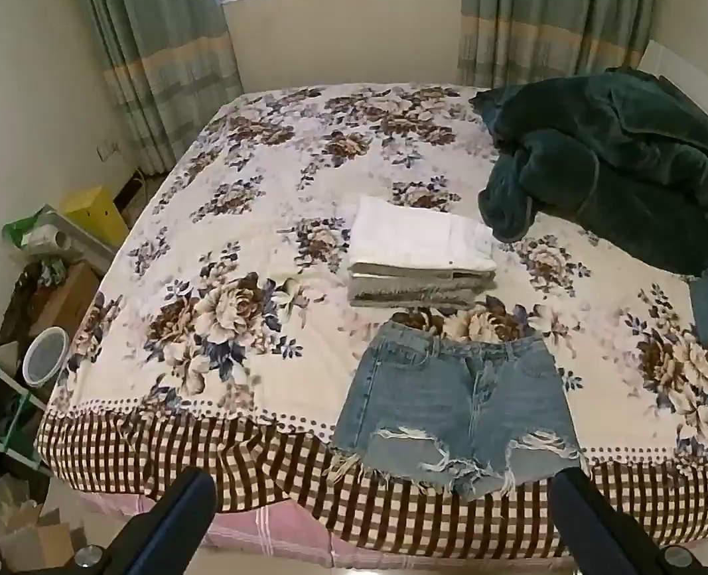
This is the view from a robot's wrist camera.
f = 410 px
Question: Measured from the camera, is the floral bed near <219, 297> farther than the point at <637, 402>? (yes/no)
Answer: yes

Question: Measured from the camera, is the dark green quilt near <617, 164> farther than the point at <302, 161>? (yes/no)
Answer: no

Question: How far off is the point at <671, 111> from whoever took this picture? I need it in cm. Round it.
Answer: 83 centimetres

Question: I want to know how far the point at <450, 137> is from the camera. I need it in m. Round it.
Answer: 1.34 metres

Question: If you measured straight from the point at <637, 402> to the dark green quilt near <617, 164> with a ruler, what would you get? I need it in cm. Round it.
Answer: 64 centimetres

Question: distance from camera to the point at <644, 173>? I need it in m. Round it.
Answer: 0.90 metres

